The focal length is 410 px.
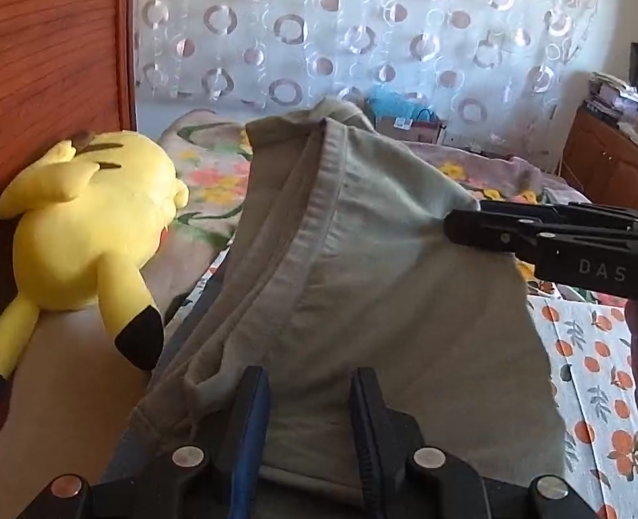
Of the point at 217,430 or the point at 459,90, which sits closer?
the point at 217,430

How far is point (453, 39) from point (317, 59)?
66.2 cm

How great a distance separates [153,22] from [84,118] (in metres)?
1.188

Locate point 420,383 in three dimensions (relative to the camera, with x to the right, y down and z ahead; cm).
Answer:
(3.4, 4.1, 12.9)

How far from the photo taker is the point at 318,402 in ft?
0.389

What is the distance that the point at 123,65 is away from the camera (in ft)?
2.838

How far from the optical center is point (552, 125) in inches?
73.74

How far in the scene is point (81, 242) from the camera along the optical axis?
1.497ft

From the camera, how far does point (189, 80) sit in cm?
176.3

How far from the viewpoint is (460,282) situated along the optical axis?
15.5cm

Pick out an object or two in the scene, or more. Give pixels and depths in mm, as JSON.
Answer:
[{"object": "wooden cabinet", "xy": [611, 162], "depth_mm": 1605}, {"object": "yellow plush toy", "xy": [88, 242], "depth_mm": 463}]

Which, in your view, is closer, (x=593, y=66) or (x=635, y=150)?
(x=635, y=150)

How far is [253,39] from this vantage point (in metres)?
1.667

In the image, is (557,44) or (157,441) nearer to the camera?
(157,441)

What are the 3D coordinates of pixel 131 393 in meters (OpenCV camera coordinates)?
(-0.217, 0.152, 0.418)

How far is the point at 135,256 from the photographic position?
52.2 centimetres

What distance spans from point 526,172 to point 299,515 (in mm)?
1444

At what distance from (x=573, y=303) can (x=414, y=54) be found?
67.93 inches
